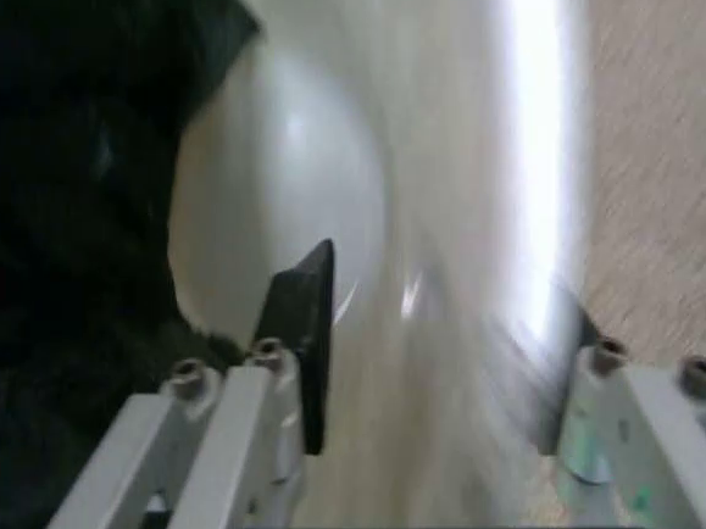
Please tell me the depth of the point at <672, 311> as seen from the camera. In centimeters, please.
31.9 cm.
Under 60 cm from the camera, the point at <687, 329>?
Yes.
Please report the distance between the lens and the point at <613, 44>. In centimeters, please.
31.7 cm.
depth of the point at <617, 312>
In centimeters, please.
32.3 cm.
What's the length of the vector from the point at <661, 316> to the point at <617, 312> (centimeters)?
3.5 cm.
